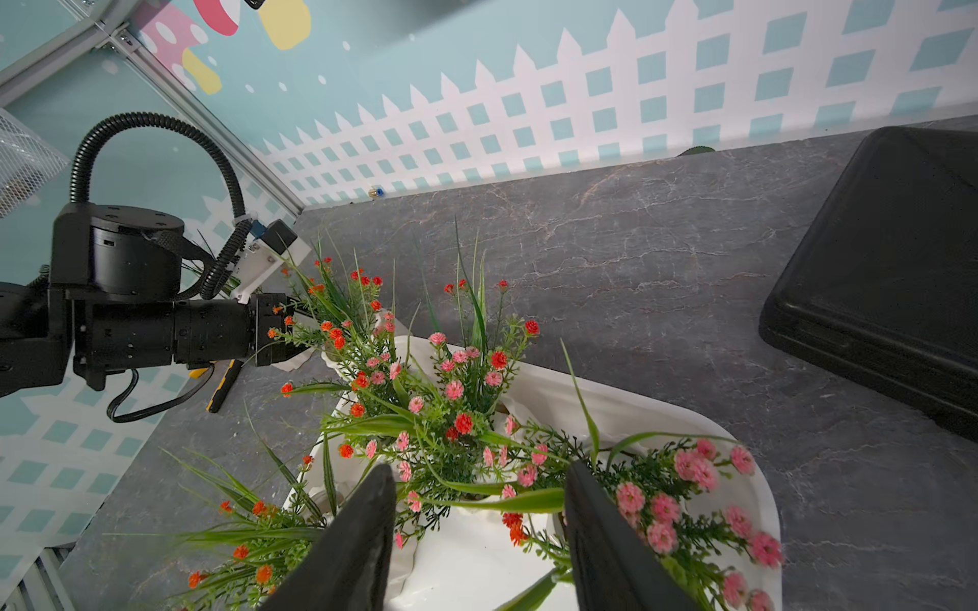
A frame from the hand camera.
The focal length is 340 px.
<question>How far forward of the tool tip is the black case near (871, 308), along the tool axis? Reply in plain English.</question>
<answer>Roughly 13.0 centimeters.</answer>
<question>Relative to my fingertips, how far to the side is the black case? Reply in plain English.</question>
<answer>Just about 24.6 centimeters to the right.</answer>
